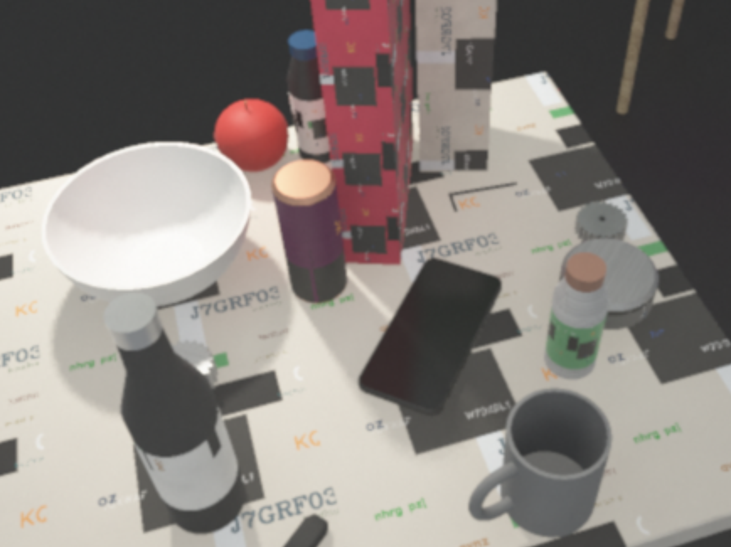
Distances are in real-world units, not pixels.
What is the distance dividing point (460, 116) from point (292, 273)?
23.2 cm

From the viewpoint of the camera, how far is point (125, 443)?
744 millimetres

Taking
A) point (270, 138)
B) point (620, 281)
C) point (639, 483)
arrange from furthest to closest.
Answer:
point (270, 138) > point (620, 281) > point (639, 483)

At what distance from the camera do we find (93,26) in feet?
9.005

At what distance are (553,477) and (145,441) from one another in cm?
26.9

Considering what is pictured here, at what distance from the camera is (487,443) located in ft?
2.365

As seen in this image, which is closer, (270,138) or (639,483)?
(639,483)

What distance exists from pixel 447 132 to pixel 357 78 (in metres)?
0.219

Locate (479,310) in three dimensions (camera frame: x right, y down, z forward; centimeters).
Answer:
(10.1, 3.3, 80.0)

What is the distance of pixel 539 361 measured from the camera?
0.770m

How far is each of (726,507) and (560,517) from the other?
0.450ft

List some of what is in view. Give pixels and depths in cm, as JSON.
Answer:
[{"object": "bottle", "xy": [307, 98], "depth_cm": 88.8}, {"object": "box", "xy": [455, 53], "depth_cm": 82.2}, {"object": "bowl", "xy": [149, 223], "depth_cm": 89.8}]

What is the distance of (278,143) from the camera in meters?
0.914

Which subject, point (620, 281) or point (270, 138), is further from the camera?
point (270, 138)

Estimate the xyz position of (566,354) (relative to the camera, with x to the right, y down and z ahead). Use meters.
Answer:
(0.165, 0.066, 0.731)

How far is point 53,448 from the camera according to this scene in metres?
0.746

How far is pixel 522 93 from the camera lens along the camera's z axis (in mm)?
1011

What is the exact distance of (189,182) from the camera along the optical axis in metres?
0.893
